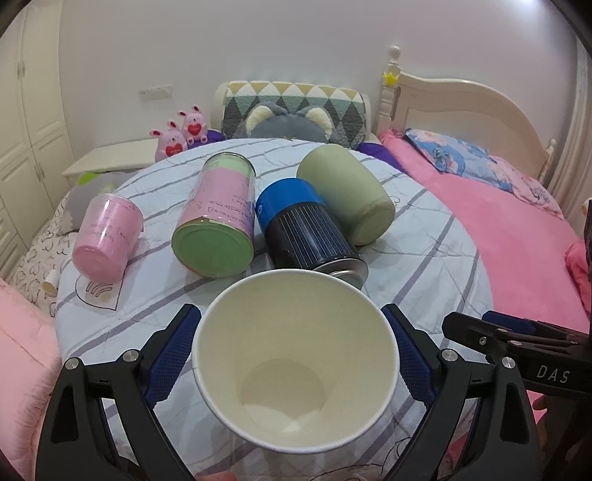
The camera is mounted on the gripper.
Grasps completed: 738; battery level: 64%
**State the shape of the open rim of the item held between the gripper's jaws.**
Round

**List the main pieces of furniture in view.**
Table, beds, cabinet

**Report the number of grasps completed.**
738 grasps

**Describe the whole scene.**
A black gripper holds a pale cup over a table covered with a striped white cloth, where several other cylindrical containers are lying. Behind the table are beds with pillows and plush toys, including one with pink bedding on the right. White cabinets stand on the left against a pale wall.

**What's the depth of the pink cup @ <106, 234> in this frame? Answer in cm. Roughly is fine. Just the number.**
15

